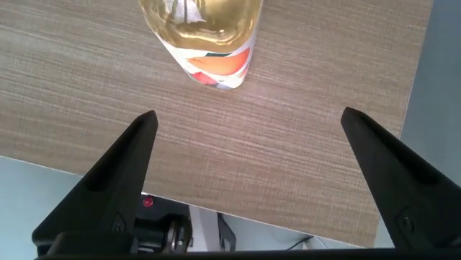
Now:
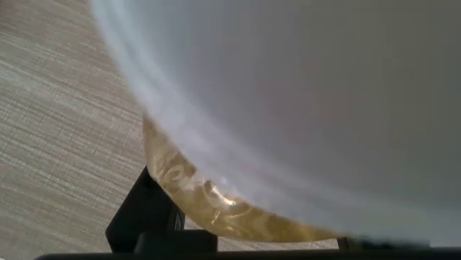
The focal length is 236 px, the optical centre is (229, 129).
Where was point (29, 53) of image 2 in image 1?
[18, 14]
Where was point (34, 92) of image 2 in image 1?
[33, 46]
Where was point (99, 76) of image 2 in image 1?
[80, 25]
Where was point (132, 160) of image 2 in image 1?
[120, 86]
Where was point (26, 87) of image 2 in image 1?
[24, 43]
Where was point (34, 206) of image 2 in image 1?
[57, 129]
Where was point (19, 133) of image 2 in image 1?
[30, 80]
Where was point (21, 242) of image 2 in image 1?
[55, 154]
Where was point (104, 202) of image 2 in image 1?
[106, 119]
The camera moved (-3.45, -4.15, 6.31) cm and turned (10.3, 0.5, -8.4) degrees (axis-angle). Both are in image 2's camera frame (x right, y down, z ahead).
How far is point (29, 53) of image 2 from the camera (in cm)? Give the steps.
In image 1: (18, 14)
Lens distortion: small
Corrected for the turn = (18, 14) rotated by (-10.3, -0.5, 8.4) degrees = (46, 35)
Disparity in y = 35 - 53 = -18 px
Pixels from centre = 35 - 129 = -94 px
Depth = (focal length * move down - pixels from centre * move ahead) / disparity = (236 * (-4.15) - (-94) * 6.31) / (-18) = (-979.4 - (-593.14)) / (-18) = -386.26 / (-18) = 21.5 cm
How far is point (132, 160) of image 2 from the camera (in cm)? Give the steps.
In image 1: (120, 86)
Lens distortion: small
Corrected for the turn = (120, 86) rotated by (-10.3, -0.5, 8.4) degrees = (124, 113)
Disparity in y = 113 - 160 = -47 px
Pixels from centre = 113 - 129 = -16 px
Depth = (focal length * move down - pixels from centre * move ahead) / disparity = (236 * (-4.15) - (-16) * 6.31) / (-47) = (-979.4 - (-100.96)) / (-47) = -878.44 / (-47) = 18.7 cm
